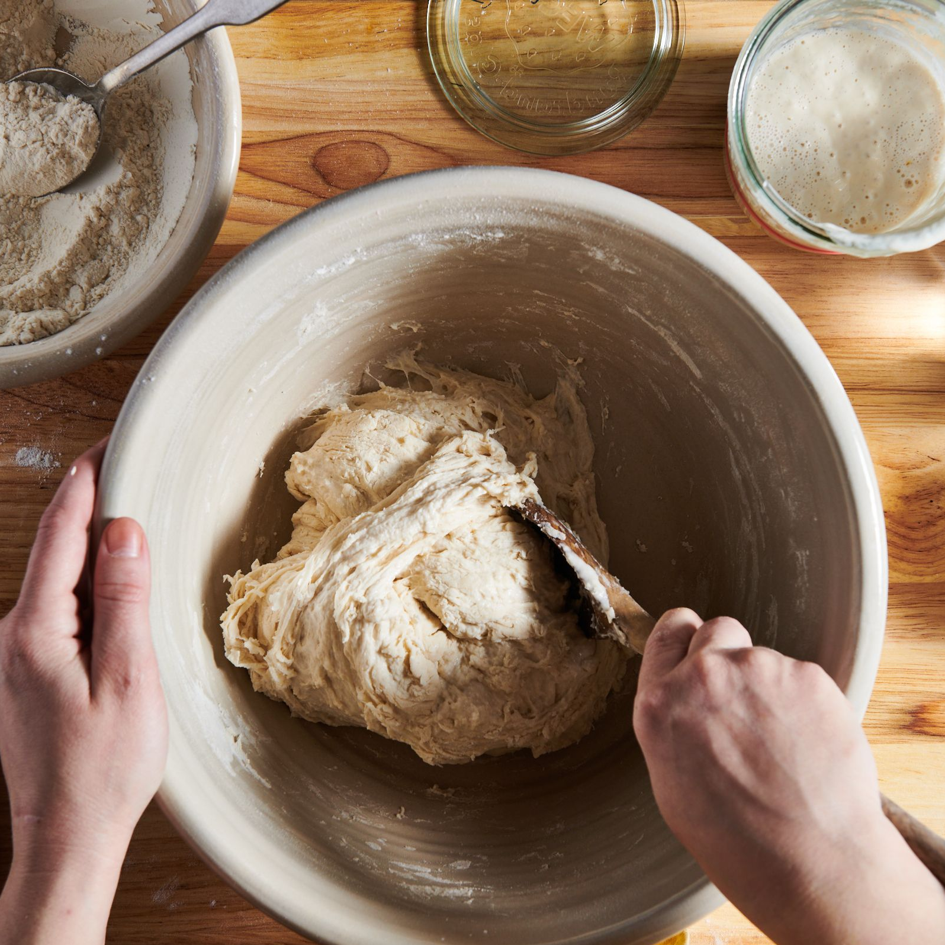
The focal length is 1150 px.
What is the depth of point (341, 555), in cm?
47.2
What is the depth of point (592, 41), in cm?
51.7
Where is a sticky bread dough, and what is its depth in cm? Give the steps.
Position in the image: (431, 572)
Endpoints: (399, 739), (471, 373)
Apparent size = sqrt((471 - 399)^2 + (739 - 373)^2) = 373 px
Actual size ≈ 15.5 cm
Distance from the camera = focal length * actual size / apparent size = 1150 * 15.5 / 373 = 47.8 cm
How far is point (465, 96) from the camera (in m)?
0.509
